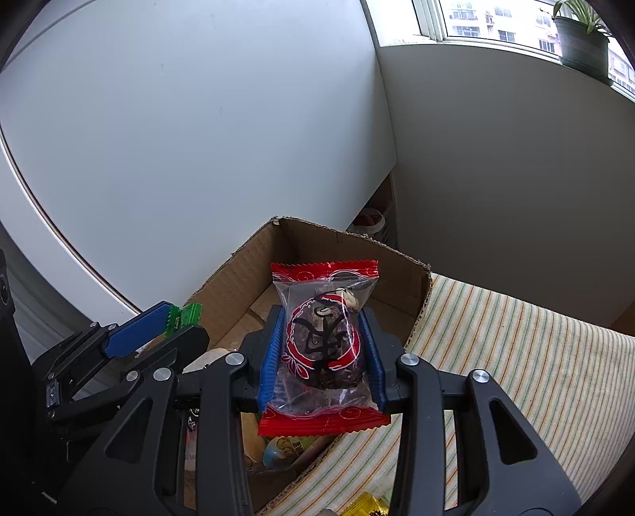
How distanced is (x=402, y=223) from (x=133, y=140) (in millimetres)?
730

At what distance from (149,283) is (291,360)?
0.20 m

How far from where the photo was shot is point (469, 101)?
1.195 feet

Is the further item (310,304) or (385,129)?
(385,129)

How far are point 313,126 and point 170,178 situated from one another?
22.5 centimetres

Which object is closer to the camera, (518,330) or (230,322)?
(518,330)

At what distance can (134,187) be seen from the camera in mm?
173

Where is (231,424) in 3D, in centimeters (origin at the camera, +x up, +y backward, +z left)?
(-4.5, -4.9, 2.3)

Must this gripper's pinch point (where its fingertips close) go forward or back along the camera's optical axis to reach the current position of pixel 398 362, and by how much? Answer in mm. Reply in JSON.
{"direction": "back", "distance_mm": 55}

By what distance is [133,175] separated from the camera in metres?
0.17

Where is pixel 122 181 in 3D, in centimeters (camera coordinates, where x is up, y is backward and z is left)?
(6.2, -16.1, 17.7)

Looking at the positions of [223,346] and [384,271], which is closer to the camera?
[384,271]

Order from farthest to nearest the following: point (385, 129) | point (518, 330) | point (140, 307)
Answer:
point (385, 129)
point (140, 307)
point (518, 330)

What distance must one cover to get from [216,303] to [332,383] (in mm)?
168

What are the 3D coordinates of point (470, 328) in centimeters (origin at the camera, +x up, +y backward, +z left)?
(-6.4, -16.6, -12.5)

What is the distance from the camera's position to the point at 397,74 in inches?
16.43

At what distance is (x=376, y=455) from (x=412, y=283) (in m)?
0.13

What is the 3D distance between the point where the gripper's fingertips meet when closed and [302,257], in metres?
0.14

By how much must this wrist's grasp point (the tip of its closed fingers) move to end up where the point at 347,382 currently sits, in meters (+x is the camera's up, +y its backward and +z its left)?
(-0.014, 0.046, -0.010)

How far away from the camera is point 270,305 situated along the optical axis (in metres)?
0.24

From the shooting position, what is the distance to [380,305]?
0.21 meters

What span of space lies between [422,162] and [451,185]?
9.5cm

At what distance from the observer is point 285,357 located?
0.304 feet

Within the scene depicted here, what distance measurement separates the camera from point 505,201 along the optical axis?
461 millimetres

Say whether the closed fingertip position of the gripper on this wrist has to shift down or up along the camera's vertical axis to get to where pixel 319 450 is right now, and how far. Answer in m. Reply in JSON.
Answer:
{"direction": "down", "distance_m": 0.092}

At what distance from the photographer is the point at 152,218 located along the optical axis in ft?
0.65

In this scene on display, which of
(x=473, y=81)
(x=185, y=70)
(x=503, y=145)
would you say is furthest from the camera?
(x=503, y=145)
